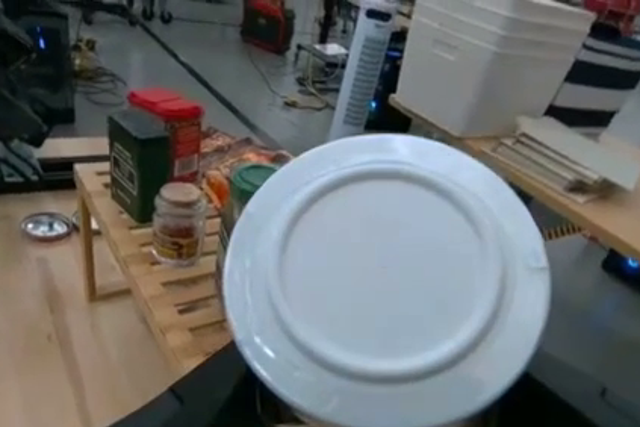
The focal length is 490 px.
The gripper's remaining advance to be level with the cork-topped jar at pixel <180, 199> is twenty-seven centimetres.
Compared with the jaws, the cork-topped jar at pixel <180, 199> is off to the left.
